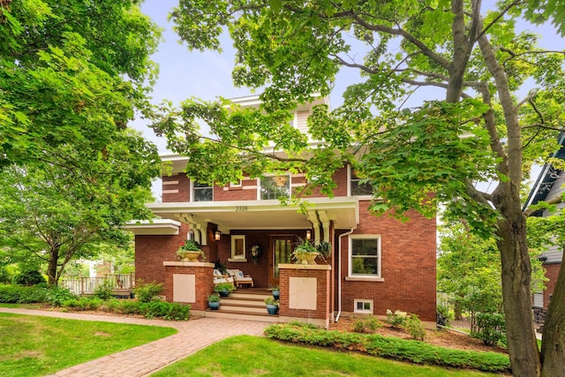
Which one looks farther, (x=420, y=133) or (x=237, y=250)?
(x=237, y=250)

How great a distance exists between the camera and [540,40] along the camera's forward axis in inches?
287

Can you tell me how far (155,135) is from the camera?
6578 millimetres

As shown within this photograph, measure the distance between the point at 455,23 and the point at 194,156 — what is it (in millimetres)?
5726

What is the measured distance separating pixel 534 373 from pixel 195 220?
9.36 m

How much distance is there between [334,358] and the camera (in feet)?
20.3

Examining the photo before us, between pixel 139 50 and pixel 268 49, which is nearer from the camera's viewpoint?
pixel 268 49

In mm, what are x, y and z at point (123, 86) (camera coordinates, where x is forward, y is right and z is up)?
(6160, -3322, 2116)

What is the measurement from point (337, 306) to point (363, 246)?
2.51 m

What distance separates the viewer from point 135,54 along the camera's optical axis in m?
8.41

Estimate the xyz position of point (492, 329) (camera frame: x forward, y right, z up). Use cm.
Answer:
(853, 605, -408)

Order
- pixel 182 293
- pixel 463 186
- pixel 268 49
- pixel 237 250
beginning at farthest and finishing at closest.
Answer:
pixel 237 250 → pixel 182 293 → pixel 268 49 → pixel 463 186

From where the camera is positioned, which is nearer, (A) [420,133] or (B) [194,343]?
(A) [420,133]

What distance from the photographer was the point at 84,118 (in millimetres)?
5336

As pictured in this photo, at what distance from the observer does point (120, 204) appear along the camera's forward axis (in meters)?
7.66

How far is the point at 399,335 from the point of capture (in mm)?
8484

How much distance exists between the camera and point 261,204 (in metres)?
9.20

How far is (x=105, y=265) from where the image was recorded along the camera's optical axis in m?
29.6

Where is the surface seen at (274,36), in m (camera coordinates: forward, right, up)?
(5.92, -0.17, 3.04)

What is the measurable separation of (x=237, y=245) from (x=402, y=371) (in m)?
8.77

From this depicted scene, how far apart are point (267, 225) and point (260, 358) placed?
22.3ft

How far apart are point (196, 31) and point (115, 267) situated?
84.1 ft

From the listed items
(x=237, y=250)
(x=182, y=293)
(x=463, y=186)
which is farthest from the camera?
(x=237, y=250)
